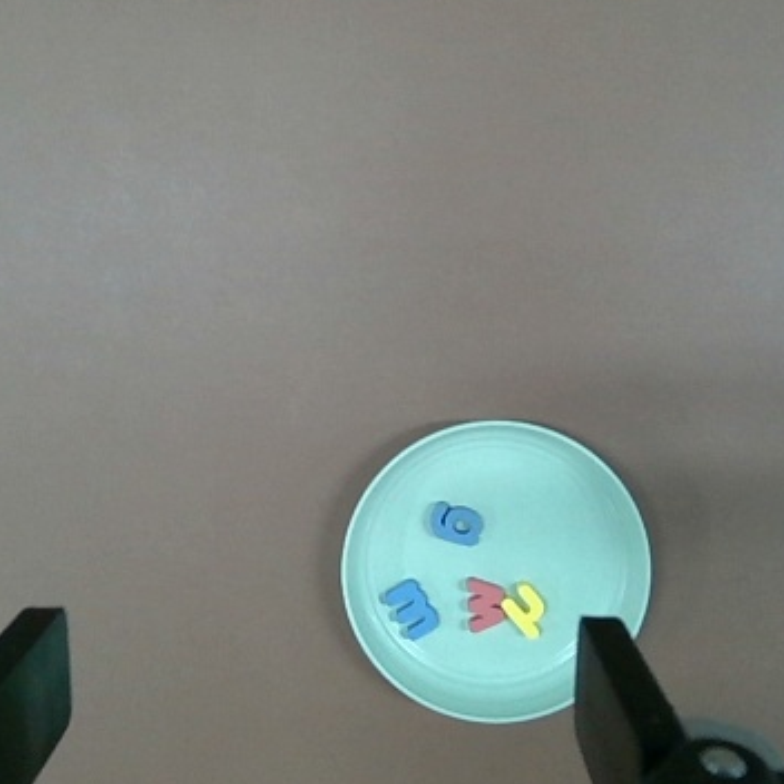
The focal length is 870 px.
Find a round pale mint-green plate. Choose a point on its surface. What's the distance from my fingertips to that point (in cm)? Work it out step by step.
Where the fingertips would meet: at (324, 658), depth ≈ 16.4 cm
Round pale mint-green plate: at (562, 528), depth ≈ 57.6 cm
Forward = object depth − fingertip depth = 57.6 − 16.4 = 41.2 cm
Right of the fingertips ≈ 13.3 cm
Down from the fingertips ≈ 6.9 cm
Straight-line distance = √(forward² + right² + down²) = √(41.2² + 13.3² + 6.9²) = 43.8 cm
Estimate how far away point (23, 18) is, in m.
0.571
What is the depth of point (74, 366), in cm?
58.1
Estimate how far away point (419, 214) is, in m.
0.574
